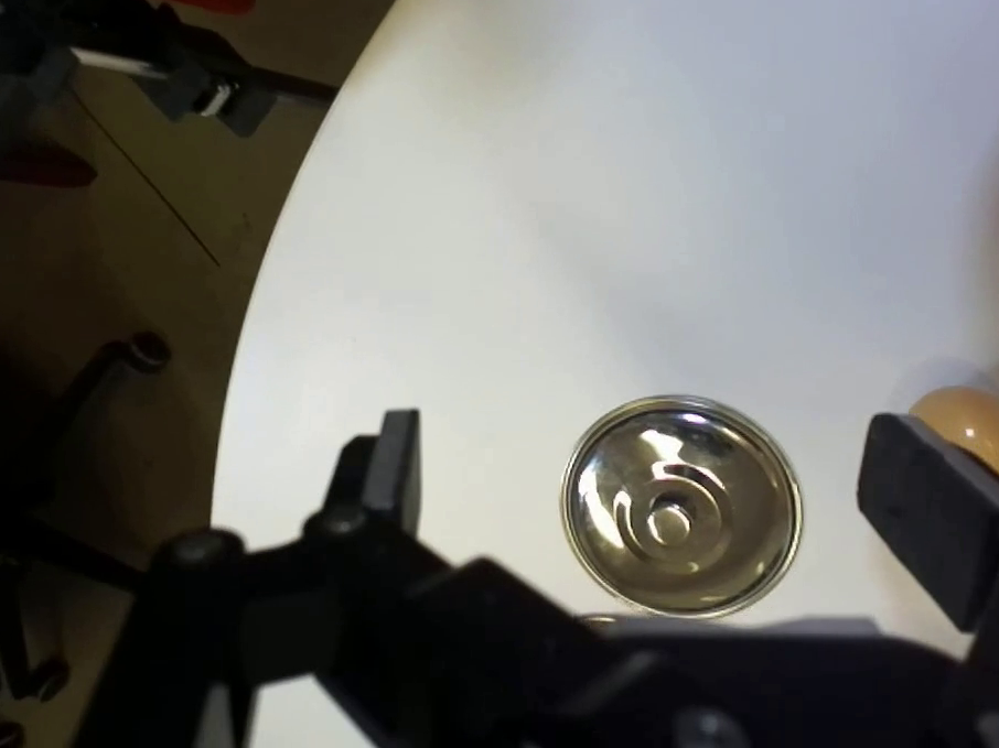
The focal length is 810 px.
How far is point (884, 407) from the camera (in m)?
0.30
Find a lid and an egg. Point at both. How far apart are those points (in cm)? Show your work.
Lid: pixel (684, 512), depth: about 33.0 cm
Egg: pixel (967, 415), depth: about 25.9 cm
Difference across the image: about 8.6 cm
Depth difference = 33.0 - 25.9 = 7.1 cm
Distance = sqrt(difference across the image^2 + depth difference^2) = sqrt(8.6^2 + 7.1^2) = 11.2 cm
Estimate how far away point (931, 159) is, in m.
0.28
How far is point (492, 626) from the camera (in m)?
0.09
